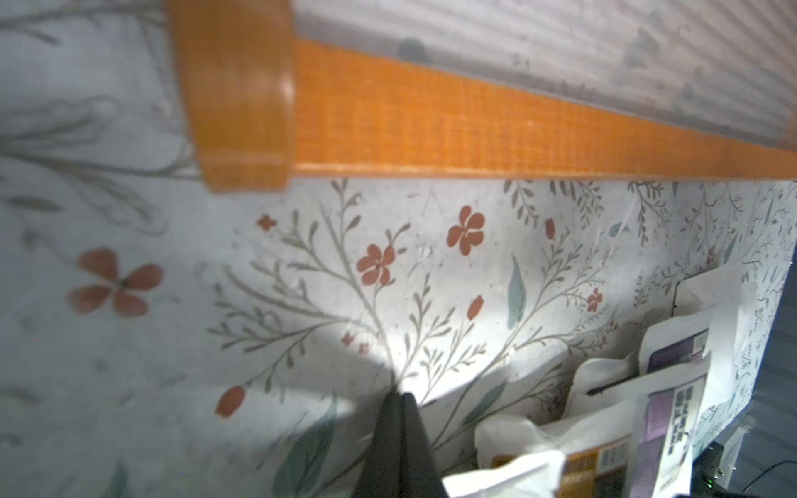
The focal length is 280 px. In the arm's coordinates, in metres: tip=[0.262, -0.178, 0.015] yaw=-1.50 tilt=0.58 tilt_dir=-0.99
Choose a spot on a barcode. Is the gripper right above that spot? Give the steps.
Barcode: pixel (612, 457)
Going straight down, the gripper lands at: (393, 400)
Error right in the picture: about 0.099 m
Error up in the picture: about -0.047 m
Picture right, in the arm's axes = (cos(yaw), sin(yaw)) = (cos(-1.50), sin(-1.50)) = (0.071, -0.997)
Picture up, in the arm's axes = (-sin(yaw), cos(yaw)) = (0.997, 0.071)
Move = error right * picture right + error up * picture up = 0.099 * (0.071, -0.997) + (-0.047) * (0.997, 0.071) = (-0.040, -0.102) m
Target = tip + move = (0.262, -0.178) + (-0.040, -0.102) = (0.222, -0.280) m
Length of the move = sqrt((-0.040)^2 + (-0.102)^2) = 0.110 m
Lined up (within 0.02 m)? 0.110 >= 0.02, so no
